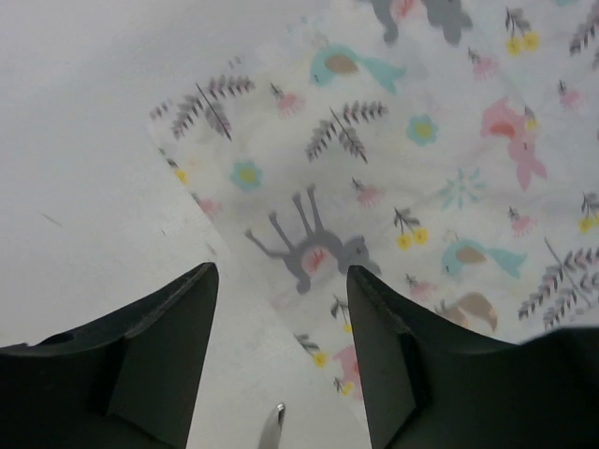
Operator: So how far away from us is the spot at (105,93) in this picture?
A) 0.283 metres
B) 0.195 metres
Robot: A
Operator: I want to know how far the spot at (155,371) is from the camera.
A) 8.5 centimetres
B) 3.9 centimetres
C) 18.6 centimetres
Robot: A
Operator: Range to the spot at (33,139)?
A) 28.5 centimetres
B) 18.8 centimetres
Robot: A
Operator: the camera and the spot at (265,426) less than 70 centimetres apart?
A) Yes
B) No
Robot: A
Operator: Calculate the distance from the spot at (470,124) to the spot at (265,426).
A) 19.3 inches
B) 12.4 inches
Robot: B
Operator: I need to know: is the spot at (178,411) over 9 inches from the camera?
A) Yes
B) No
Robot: B
